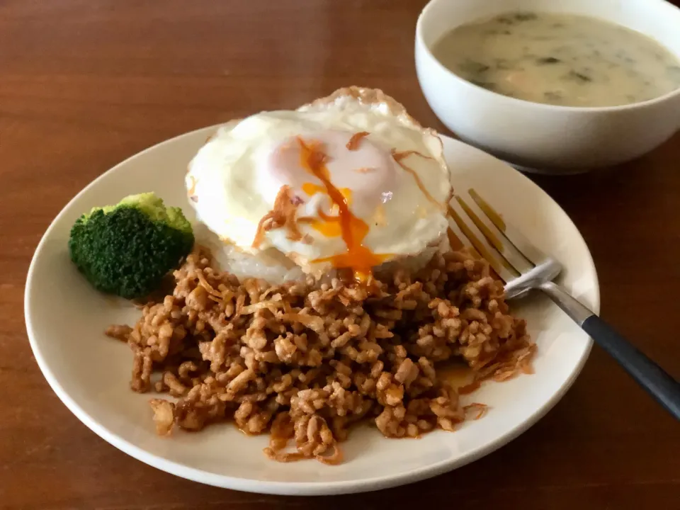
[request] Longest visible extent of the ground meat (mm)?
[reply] Around 163 millimetres long.
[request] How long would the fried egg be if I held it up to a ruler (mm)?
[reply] I make the fried egg about 116 millimetres.
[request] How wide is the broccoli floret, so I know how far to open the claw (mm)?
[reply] Probably around 55 millimetres.
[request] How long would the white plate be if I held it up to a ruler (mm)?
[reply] It measures roughly 225 millimetres.
